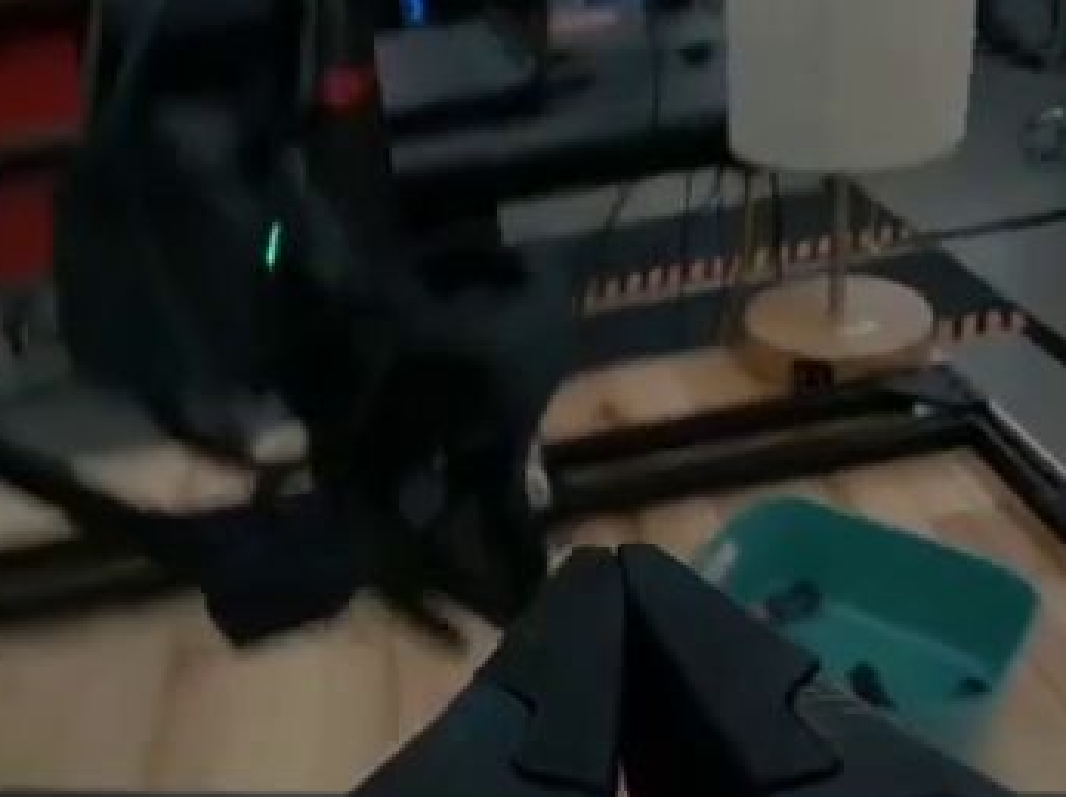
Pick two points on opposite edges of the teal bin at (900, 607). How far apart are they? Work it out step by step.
Physical size ~ 15.6 cm
Edge pixels: (717, 535), (1012, 677)
Apparent size = sqrt((1012 - 717)**2 + (677 - 535)**2) = 327 px
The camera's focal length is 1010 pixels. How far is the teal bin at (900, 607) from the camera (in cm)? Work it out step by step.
Depth = focal length * physical size / apparent size = 1010 * 15.6 / 327 = 48.2 cm
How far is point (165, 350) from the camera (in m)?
0.265
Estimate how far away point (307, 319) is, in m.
0.318
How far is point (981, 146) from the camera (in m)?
3.431
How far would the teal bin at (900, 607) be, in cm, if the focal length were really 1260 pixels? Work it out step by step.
Depth = focal length * physical size / apparent size = 1260 * 15.6 / 327 = 60.1 cm
